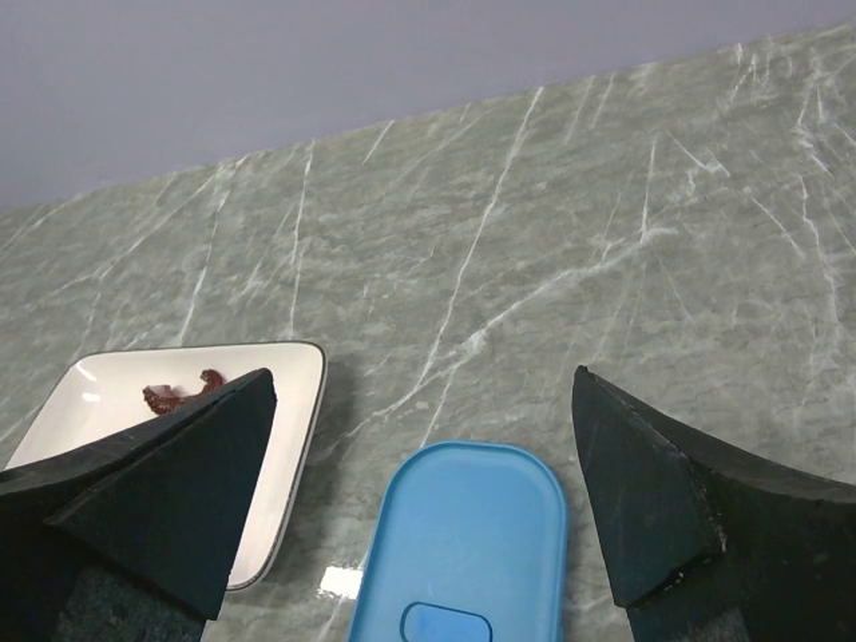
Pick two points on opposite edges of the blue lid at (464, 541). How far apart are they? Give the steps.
Real span ≈ 10.4 cm
Opposite edges: (373, 541), (566, 541)
Apparent span = 566 - 373 = 193 px
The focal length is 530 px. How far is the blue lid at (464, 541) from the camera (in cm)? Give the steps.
Distance = focal length · real span / apparent span = 530 · 10.4 / 193 = 28.6 cm
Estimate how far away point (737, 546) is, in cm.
6.6
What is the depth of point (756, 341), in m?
0.287
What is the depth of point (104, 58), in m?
0.520
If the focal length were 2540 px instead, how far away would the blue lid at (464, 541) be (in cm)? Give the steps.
Distance = focal length · real span / apparent span = 2540 · 10.4 / 193 = 136.9 cm
